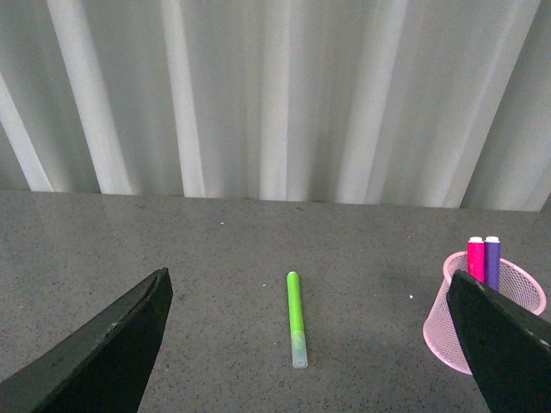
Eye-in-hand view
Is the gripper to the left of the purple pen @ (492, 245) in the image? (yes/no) Yes
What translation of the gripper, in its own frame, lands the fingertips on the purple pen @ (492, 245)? Right by 213 mm, down by 134 mm, forward by 205 mm
